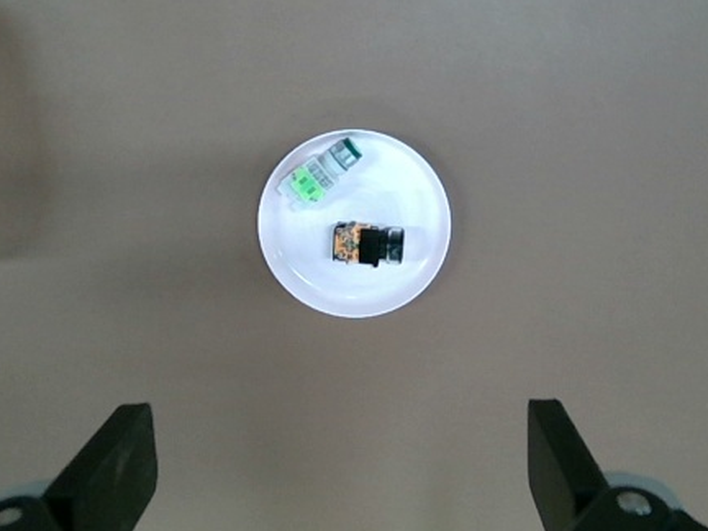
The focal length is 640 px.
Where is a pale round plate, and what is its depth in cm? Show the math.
Location: (390, 189)
Edge pixels: (258, 223), (449, 223)
Apparent span = 449 - 258 = 191 px
Real span ~ 18.4 cm
Distance = focal length * real span / apparent span = 640 * 18.4 / 191 = 61.7 cm
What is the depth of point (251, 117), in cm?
61.0
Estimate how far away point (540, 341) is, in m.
0.64
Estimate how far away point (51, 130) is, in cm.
61.5
